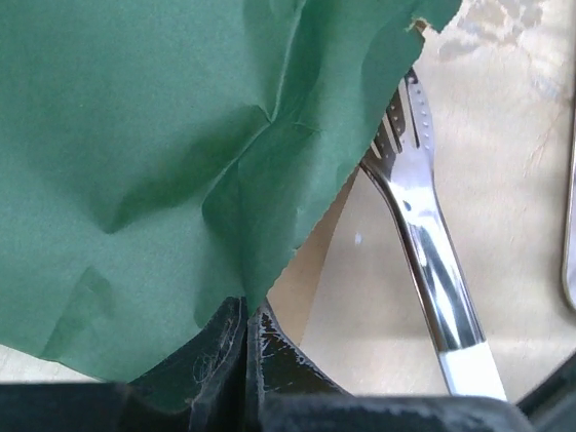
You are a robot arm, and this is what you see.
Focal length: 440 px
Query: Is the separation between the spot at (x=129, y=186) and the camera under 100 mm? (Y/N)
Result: N.
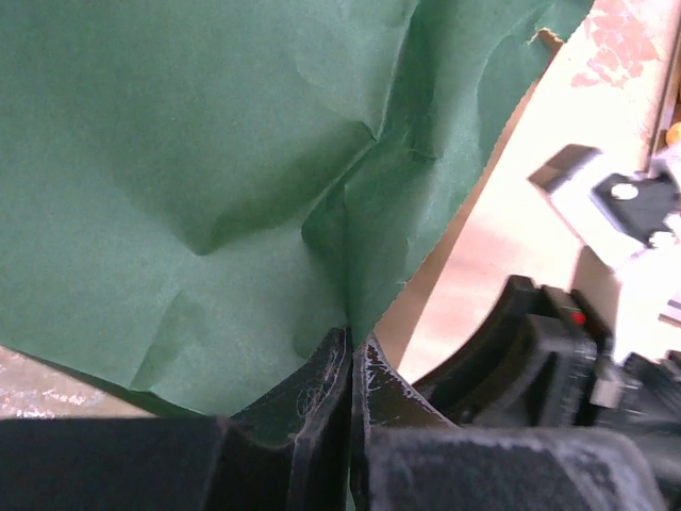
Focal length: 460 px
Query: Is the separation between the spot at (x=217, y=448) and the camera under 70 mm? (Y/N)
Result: Y.
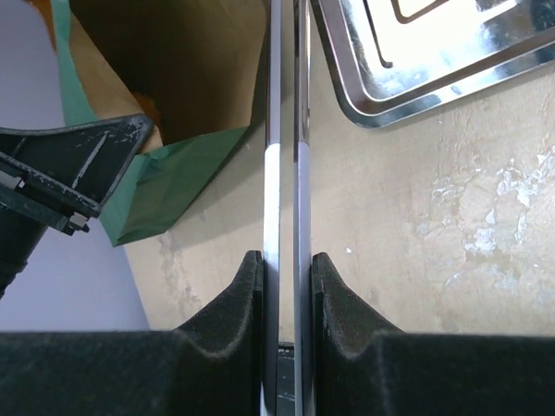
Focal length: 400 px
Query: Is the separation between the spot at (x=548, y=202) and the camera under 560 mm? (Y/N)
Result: Y.
